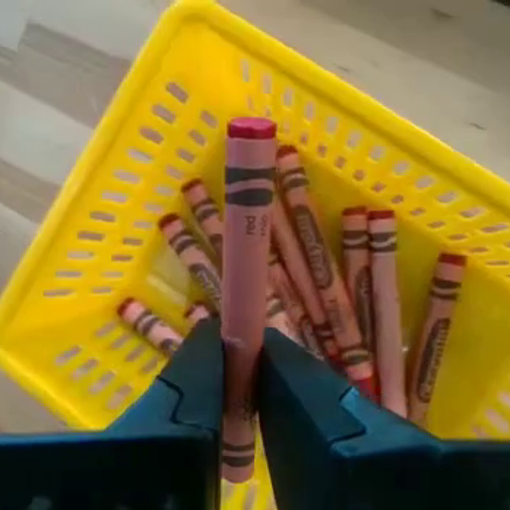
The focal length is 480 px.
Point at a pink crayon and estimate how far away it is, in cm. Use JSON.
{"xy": [252, 143], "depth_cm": 7.7}
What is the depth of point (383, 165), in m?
0.128
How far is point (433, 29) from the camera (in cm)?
15.5
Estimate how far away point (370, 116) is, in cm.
10.9
